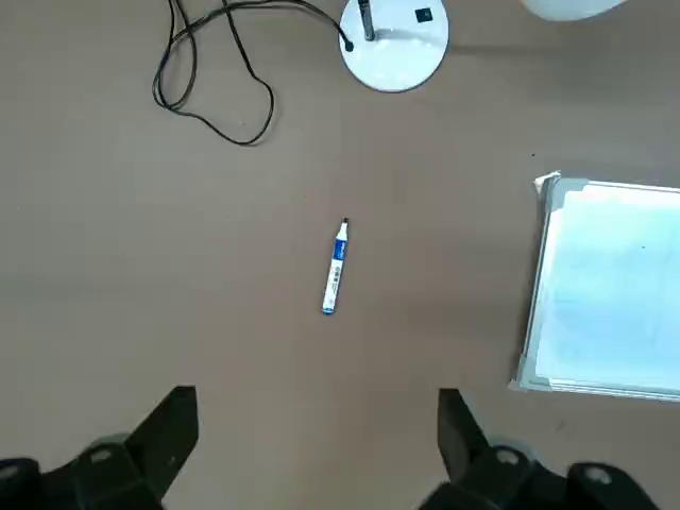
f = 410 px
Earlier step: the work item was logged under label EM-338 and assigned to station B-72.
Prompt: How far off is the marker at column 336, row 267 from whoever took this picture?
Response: 568 mm

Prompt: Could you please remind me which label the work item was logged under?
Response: EM-338

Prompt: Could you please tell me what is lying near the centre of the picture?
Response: It is a marker.

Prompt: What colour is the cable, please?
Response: Black

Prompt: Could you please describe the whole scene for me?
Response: A plain brownish-grey surface is seen from above, with a few items spread across it and dark gripper parts showing along the bottom edge. A pen-like item lies near the middle, a pale rectangular object with grey edging sits at the right, and a round white base and a looped black cable are at the top.

